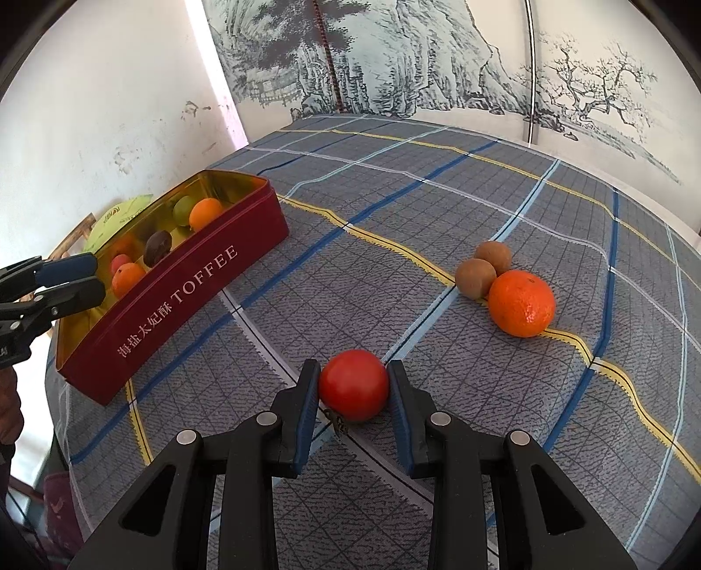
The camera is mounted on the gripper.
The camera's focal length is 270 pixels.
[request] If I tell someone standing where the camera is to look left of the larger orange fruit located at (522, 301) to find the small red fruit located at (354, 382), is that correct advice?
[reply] yes
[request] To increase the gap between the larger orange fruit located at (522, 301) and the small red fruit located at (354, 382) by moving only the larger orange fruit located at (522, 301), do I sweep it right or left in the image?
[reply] right
